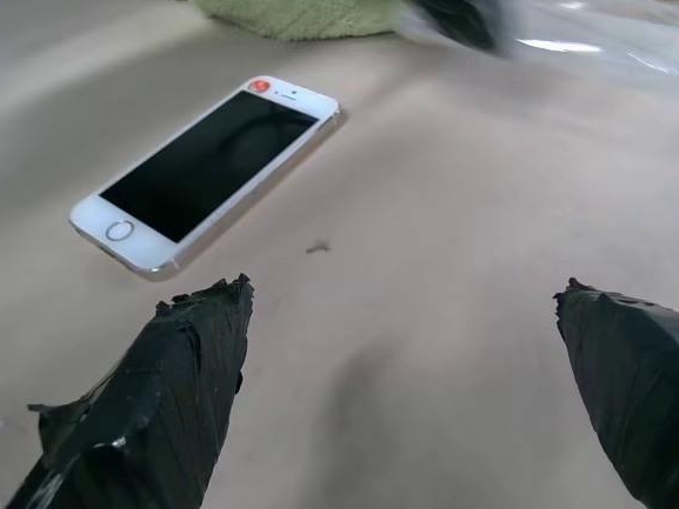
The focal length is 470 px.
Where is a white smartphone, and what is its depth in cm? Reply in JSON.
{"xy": [157, 212], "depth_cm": 17.7}
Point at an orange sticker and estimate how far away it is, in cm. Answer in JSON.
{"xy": [259, 85], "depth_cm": 22.4}
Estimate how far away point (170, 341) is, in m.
0.069
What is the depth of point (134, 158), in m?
0.201
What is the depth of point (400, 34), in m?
0.247
